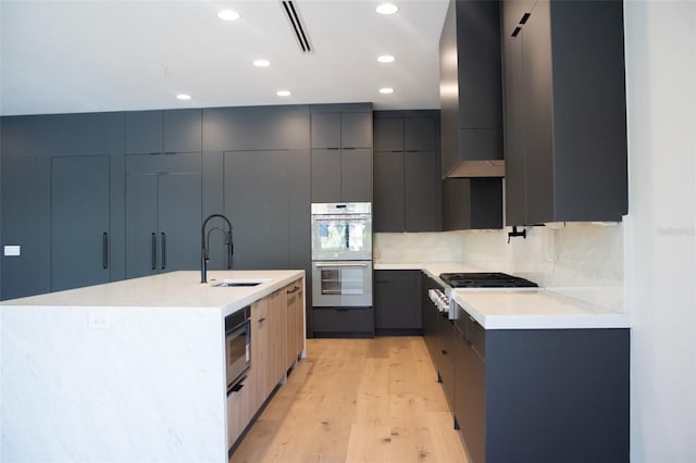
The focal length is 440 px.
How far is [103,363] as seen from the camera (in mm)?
2076

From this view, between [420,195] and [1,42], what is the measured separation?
4.23m

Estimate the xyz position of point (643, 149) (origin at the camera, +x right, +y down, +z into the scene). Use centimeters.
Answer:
(109, -30, 164)

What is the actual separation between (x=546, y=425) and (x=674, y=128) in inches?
46.5

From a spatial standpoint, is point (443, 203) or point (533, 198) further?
point (443, 203)

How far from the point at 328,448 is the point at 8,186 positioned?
5.35 m

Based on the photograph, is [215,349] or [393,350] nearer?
[215,349]

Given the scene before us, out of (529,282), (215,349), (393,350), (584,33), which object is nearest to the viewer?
(584,33)

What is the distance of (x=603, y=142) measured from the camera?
1714 millimetres

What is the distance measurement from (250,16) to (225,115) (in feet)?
7.57

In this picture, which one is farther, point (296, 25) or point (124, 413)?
point (296, 25)

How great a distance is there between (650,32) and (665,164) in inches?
18.9

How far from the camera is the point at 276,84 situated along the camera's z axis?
4477mm

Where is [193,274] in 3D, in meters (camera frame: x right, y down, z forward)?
(-1.34, 0.37, 3.83)

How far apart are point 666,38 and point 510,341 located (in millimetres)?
1214

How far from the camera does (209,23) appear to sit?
3.17m

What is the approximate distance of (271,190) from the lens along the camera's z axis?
521 cm

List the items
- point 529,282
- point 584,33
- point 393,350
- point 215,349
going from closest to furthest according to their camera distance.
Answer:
point 584,33, point 215,349, point 529,282, point 393,350

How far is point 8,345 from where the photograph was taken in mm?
2102

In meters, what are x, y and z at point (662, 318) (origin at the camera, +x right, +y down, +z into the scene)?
(1.10, 0.31, 1.55)

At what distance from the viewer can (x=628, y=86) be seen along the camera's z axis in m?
1.71

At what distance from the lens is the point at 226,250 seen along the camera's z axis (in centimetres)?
526

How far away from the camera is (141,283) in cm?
310
